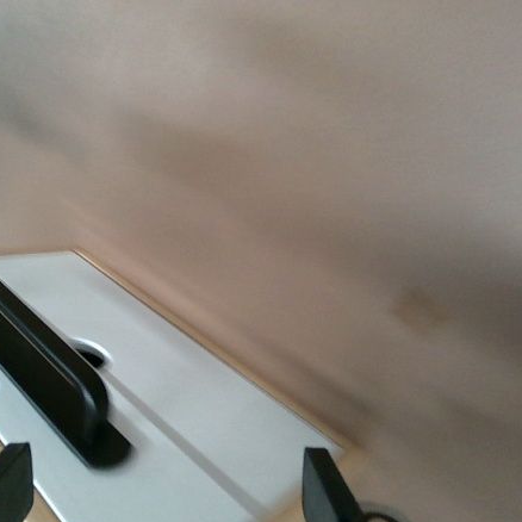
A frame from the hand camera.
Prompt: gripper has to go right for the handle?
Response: no

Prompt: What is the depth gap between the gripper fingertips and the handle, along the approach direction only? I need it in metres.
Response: about 0.09 meters

